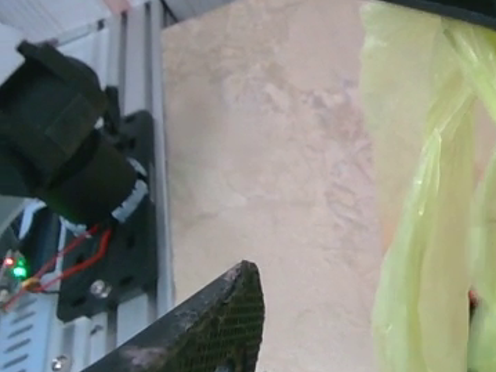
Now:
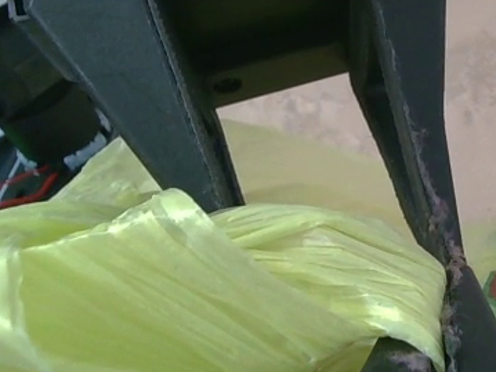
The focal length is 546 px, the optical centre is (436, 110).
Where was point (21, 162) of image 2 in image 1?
[68, 229]
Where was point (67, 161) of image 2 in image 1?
[115, 215]
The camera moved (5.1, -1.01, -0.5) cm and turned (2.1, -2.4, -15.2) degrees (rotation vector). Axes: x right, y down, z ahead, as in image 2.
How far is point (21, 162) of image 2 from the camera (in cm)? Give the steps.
Match in image 1: (68, 229)
Lens distortion: small
Without the rotation = (68, 229) rotated by (-2.1, 2.4, 15.2) degrees = (78, 150)
Shift in x = 78 - 21 = 57 px
Pixels from centre = 78 - 436 = -358 px
Depth = (focal length * move right - pixels from centre * move ahead) / shift = (546 * 5.1 - (-358) * (-0.5)) / 57 = (2784.6 - 179) / 57 = 2605.6 / 57 = 45.7 cm
